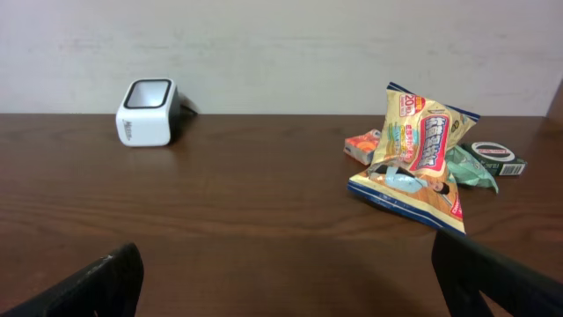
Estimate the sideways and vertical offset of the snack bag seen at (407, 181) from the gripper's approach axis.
5.7 inches to the right / 3.5 inches down
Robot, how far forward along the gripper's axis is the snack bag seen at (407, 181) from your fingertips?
8.4 inches
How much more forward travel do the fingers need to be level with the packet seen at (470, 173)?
10.4 inches
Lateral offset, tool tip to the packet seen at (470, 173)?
10.0 inches to the right
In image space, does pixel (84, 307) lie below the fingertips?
yes
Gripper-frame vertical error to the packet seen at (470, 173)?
4.1 inches down
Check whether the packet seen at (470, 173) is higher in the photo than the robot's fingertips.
yes
